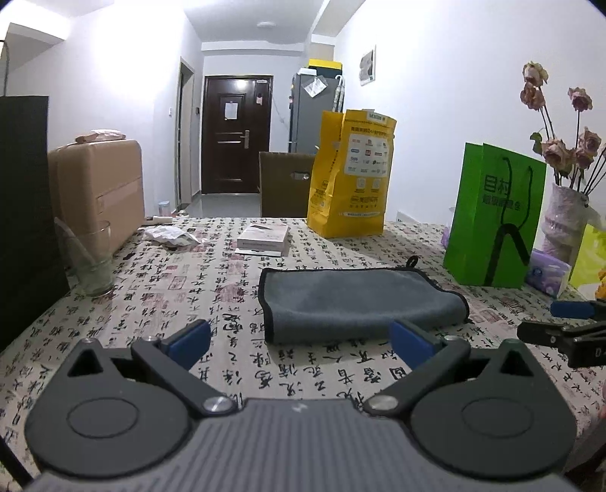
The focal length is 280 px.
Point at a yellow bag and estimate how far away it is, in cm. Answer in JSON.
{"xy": [352, 164], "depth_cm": 61.1}
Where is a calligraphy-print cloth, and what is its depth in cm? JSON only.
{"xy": [165, 289], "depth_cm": 41.2}
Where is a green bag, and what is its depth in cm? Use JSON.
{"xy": [499, 200], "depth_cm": 42.8}
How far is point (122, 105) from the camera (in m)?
2.162
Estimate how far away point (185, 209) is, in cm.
376.7
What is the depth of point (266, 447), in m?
0.045
